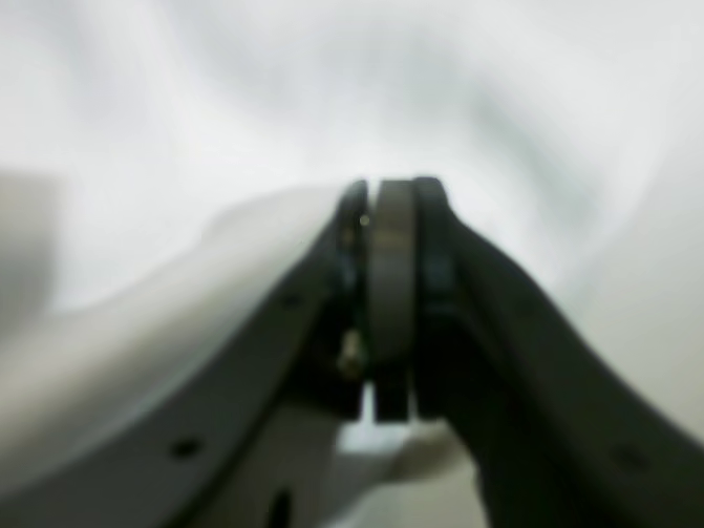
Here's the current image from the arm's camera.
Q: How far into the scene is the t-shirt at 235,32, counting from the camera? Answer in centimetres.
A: 14 centimetres.
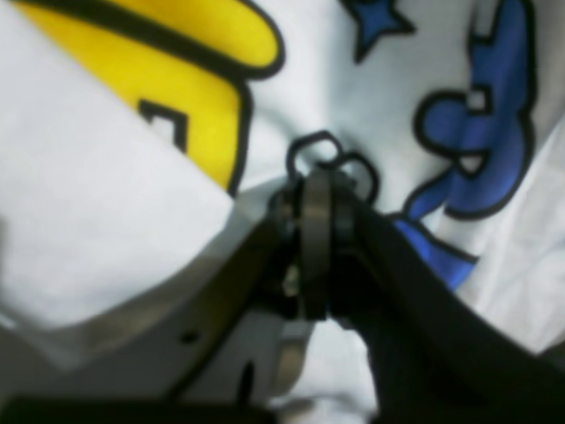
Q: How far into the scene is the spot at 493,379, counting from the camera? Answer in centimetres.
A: 5 centimetres.
